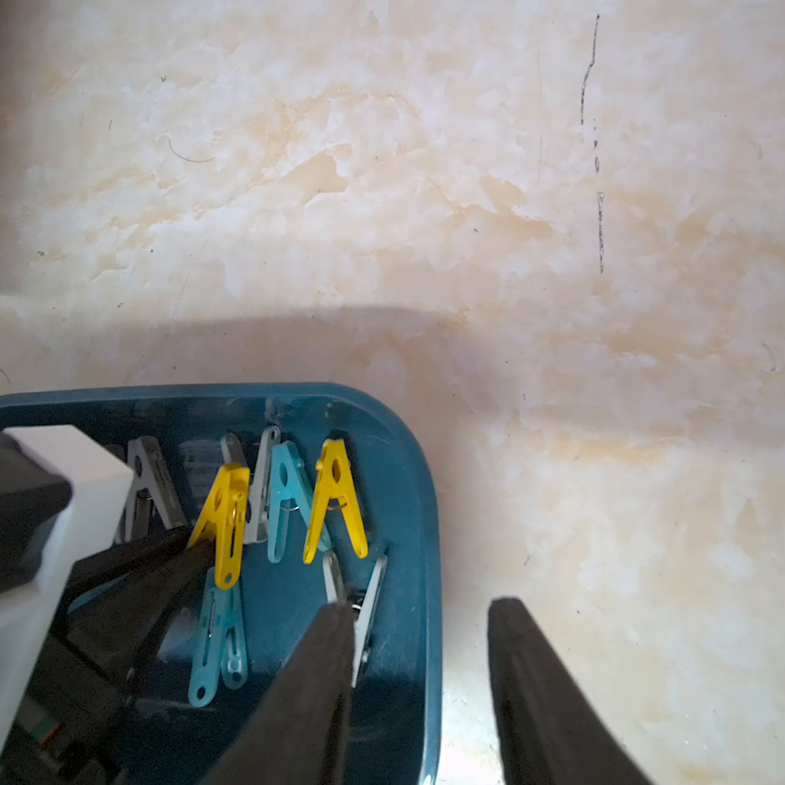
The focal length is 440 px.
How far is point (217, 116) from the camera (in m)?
0.298
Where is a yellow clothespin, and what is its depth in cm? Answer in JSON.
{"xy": [226, 515], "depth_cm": 22.7}
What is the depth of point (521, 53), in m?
0.266
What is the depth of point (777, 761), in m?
0.184
